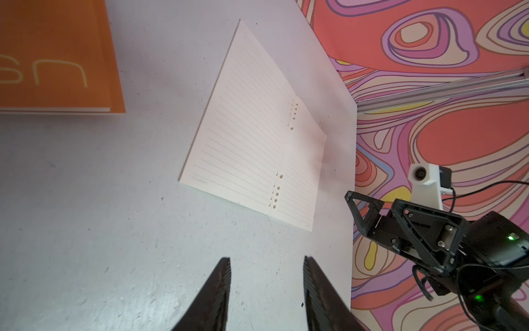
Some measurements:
teleop check: sideways distance from claw to the notebook located at (254, 160)?
0.015 m left

By how much should the gripper move forward to bring its tips level with the notebook located at (254, 160)?
Roughly 0.166 m

